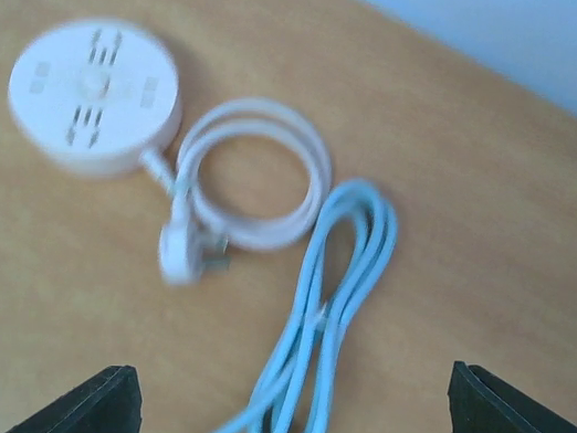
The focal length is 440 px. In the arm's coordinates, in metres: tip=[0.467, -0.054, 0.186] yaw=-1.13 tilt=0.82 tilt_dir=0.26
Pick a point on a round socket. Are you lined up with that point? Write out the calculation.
Round socket: at (93, 88)
Going straight down, the gripper lands at: (238, 391)
Offset right in the picture ≈ -0.103 m
Offset up in the picture ≈ 0.181 m
Picture right, in the arm's axes = (cos(yaw), sin(yaw)) = (cos(-1.13), sin(-1.13)) = (0.427, -0.904)
Picture up, in the arm's axes = (-sin(yaw), cos(yaw)) = (0.904, 0.427)
Move = offset right × picture right + offset up × picture up = -0.103 × (0.427, -0.904) + 0.181 × (0.904, 0.427) = (0.120, 0.170) m
Goal = tip + move = (0.467, -0.054) + (0.120, 0.170) = (0.587, 0.116) m
Length of the move = √(0.120² + 0.170²) = 0.208 m
Lined up (within 0.02 m)? 0.208 ≥ 0.02, so no
